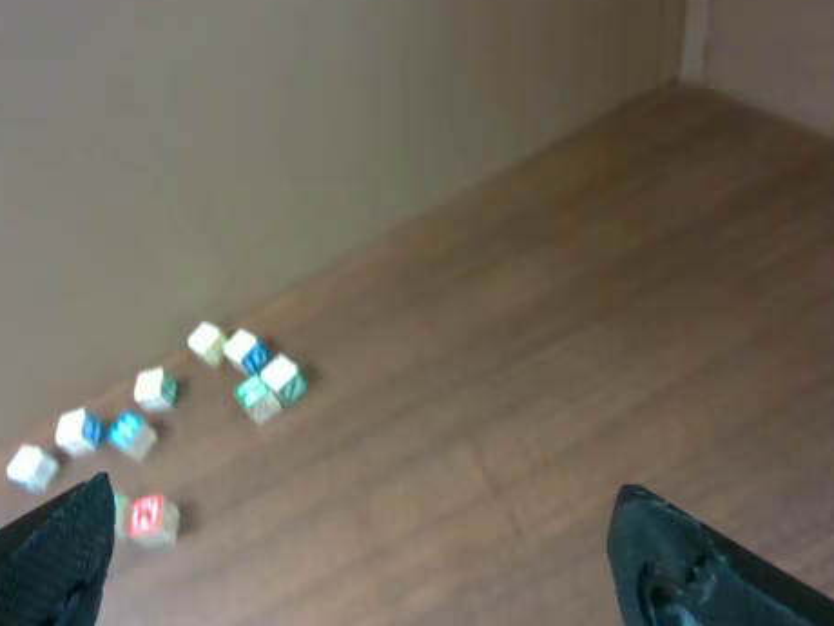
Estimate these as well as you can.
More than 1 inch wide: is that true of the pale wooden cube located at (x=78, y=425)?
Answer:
Yes.
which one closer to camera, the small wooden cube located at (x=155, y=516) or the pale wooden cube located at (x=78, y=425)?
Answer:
The small wooden cube.
